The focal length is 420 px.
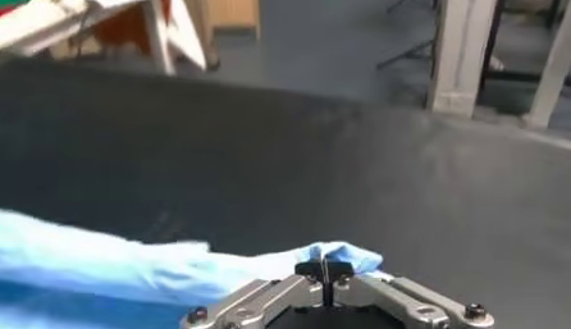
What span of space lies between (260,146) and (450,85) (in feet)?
2.92

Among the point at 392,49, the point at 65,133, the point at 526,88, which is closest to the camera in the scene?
the point at 65,133

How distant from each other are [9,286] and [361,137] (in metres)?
0.34

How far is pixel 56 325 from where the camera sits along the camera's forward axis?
0.969ft

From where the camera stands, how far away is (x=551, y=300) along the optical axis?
291 mm

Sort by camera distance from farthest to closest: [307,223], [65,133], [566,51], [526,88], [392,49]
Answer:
1. [392,49]
2. [526,88]
3. [566,51]
4. [65,133]
5. [307,223]

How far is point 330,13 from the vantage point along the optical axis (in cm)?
319.5

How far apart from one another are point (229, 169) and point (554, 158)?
32.8 cm

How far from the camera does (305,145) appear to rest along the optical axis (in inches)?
17.85

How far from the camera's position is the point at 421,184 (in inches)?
15.46

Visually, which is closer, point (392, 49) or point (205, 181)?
point (205, 181)

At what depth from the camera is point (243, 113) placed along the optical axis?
51.2 cm

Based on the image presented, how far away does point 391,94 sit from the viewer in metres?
2.18

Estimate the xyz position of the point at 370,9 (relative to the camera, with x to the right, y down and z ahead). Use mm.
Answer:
(659, -1194, 3228)

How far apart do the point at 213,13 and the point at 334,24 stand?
88.5 centimetres

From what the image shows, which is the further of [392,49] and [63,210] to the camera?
[392,49]

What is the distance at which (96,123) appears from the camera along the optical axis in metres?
0.51

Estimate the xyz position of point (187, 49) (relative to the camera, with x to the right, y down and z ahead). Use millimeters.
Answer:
(-289, -342, 1265)

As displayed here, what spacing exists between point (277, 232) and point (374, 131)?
0.583ft

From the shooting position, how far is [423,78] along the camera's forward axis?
228.5 cm

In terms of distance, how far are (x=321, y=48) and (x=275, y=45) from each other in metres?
0.30

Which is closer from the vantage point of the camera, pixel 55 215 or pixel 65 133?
pixel 55 215

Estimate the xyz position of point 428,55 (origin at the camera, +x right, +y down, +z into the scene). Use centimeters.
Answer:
(85.8, -65.2, 249.3)
